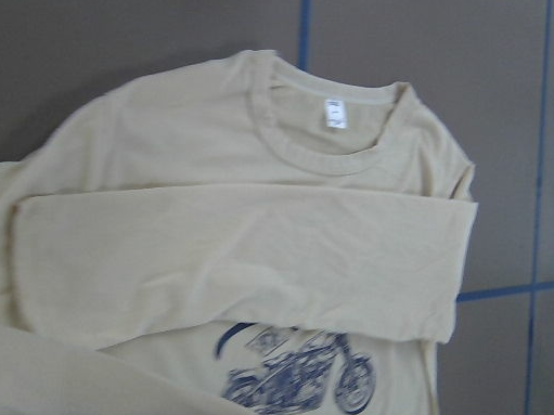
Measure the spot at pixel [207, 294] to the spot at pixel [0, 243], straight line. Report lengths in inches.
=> 5.4 inches
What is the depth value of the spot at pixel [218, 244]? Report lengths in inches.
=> 14.1 inches
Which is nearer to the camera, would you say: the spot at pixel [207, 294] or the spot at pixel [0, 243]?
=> the spot at pixel [0, 243]
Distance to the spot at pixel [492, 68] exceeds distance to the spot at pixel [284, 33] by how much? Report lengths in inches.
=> 6.5 inches
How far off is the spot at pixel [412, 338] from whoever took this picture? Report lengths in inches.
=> 18.6 inches
